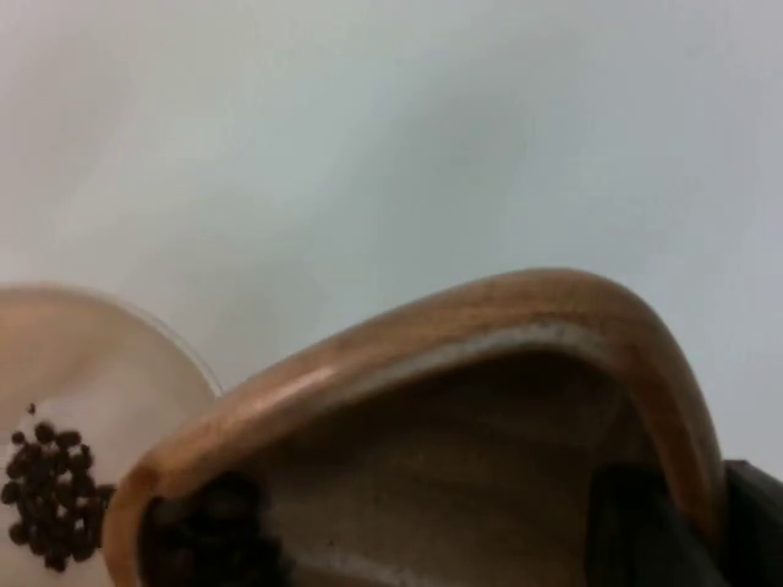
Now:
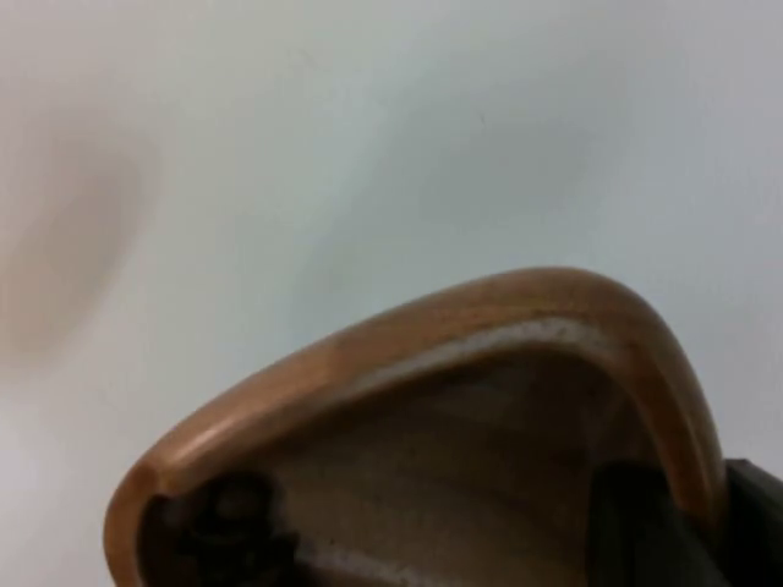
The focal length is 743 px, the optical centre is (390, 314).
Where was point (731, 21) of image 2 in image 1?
[732, 129]
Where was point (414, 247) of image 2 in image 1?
[454, 241]
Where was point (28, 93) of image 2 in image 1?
[162, 31]
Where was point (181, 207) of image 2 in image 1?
[273, 161]
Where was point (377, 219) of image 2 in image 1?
[430, 211]
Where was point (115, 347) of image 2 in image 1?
[193, 262]
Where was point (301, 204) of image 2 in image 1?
[372, 184]
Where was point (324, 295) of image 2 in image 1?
[375, 261]
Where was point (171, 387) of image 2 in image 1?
[233, 305]
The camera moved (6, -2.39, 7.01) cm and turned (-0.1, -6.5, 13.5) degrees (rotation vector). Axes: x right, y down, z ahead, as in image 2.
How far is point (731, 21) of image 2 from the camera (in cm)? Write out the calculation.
In image 1: (732, 129)
Lens distortion: small
Corrected for the turn = (732, 129) rotated by (0.1, 6.5, -13.5) degrees = (782, 27)
Parallax in x = 782 − 731 = 51 px
Pixels from centre = 782 − 390 = 392 px
Depth = (focal length × move right − pixels from centre × move ahead) ÷ parallax = (743 × 6 − 392 × 7.01) ÷ 51 = (4458 − 2747.92) ÷ 51 = 1710.08 ÷ 51 = 33.5 cm
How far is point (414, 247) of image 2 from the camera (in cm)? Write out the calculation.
In image 1: (454, 241)
Lens distortion: small
Corrected for the turn = (454, 241) rotated by (0.1, 6.5, -13.5) degrees = (520, 215)
Parallax in x = 520 − 414 = 106 px
Pixels from centre = 520 − 390 = 130 px
Depth = (focal length × move right − pixels from centre × move ahead) ÷ parallax = (743 × 6 − 130 × 7.01) ÷ 106 = (4458 − 911.3) ÷ 106 = 3546.7 ÷ 106 = 33.5 cm
